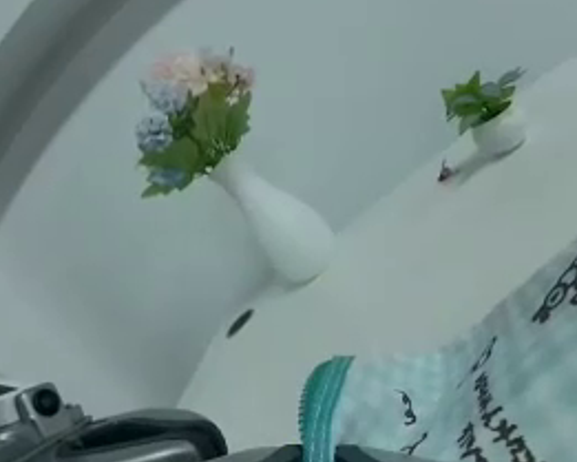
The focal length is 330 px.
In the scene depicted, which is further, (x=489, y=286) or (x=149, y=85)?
(x=149, y=85)

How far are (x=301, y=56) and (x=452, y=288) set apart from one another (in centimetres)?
59.7

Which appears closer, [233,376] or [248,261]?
[233,376]

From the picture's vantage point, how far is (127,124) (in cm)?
67.0

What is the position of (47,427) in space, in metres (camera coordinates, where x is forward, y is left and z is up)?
(0.153, 0.143, -0.107)

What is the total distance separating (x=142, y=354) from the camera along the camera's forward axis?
76.8cm

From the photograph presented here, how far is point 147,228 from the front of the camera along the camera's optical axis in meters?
0.709

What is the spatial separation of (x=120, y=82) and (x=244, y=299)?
1.751 ft

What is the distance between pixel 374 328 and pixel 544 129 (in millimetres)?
281

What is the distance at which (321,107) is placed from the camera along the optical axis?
0.673m

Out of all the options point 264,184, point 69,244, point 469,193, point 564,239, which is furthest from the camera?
point 69,244

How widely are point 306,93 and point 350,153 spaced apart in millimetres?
151

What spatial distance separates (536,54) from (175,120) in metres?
0.822

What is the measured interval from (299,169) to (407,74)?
1.008 feet

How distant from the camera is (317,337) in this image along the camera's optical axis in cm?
30.8

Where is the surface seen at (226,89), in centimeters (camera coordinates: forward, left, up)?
(40.3, 7.7, 17.3)

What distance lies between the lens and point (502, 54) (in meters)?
0.651

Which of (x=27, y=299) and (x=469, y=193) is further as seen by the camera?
(x=27, y=299)

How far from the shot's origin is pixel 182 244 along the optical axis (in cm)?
71.6

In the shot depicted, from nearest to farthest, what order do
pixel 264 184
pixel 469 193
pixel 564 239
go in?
pixel 564 239, pixel 469 193, pixel 264 184

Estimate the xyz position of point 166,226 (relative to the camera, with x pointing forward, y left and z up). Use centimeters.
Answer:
(70.9, 26.0, 1.3)

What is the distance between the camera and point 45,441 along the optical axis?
14.2cm

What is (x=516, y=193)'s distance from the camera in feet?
0.806
